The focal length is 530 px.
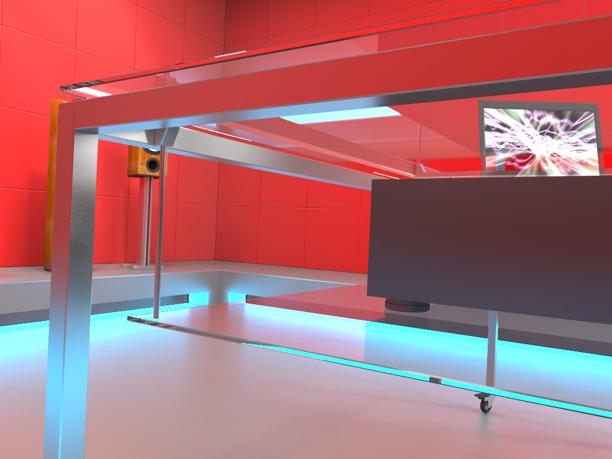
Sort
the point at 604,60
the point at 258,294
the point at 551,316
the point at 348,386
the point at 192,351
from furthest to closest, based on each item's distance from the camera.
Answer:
1. the point at 258,294
2. the point at 192,351
3. the point at 348,386
4. the point at 551,316
5. the point at 604,60

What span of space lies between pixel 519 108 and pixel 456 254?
19 cm

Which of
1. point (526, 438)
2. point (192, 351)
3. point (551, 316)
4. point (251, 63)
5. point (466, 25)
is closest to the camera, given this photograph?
point (466, 25)

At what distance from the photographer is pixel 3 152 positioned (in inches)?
130

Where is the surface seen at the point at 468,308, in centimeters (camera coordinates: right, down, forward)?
(21, 10, 69)

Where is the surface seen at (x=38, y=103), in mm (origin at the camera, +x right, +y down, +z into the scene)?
(-1757, -831, 3482)

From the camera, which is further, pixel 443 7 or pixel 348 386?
pixel 443 7

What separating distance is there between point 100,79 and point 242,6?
4809mm

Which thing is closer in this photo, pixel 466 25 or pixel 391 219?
pixel 466 25

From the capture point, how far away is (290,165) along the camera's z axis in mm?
722

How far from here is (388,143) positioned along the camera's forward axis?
659mm

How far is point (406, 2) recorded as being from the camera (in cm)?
395

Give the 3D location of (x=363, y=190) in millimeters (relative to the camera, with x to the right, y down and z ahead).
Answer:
(447, -303, 4106)

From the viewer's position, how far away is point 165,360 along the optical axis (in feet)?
7.25

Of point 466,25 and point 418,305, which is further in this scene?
point 418,305

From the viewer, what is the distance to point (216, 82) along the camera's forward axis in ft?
1.19

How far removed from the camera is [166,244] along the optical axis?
4.44 m

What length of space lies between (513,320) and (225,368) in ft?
5.53

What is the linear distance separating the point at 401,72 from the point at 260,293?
11.2 ft

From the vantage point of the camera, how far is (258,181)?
15.3ft

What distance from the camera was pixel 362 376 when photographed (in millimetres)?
2097

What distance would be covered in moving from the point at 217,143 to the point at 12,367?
1840 millimetres

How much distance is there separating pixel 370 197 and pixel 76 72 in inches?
90.3
